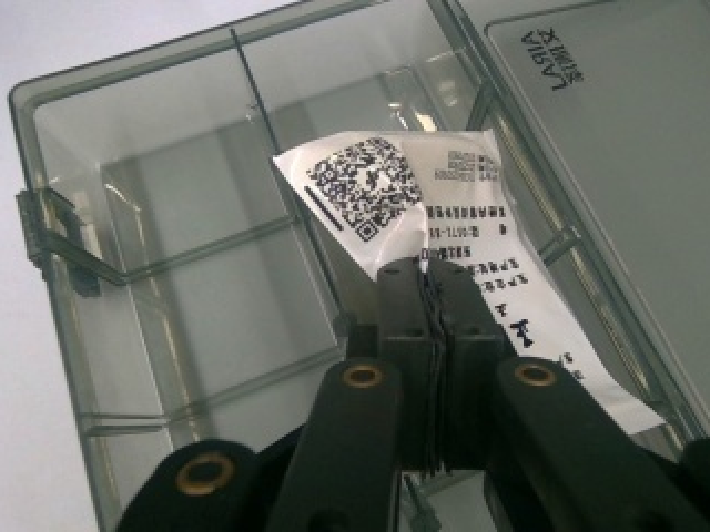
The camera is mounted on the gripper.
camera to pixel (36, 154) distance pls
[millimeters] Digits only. 139
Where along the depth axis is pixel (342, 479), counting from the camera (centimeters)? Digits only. 5.1
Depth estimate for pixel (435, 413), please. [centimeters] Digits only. 7.7
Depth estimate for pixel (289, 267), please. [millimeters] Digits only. 164
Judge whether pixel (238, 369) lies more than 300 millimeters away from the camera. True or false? False
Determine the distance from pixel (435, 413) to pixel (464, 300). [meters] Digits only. 0.021
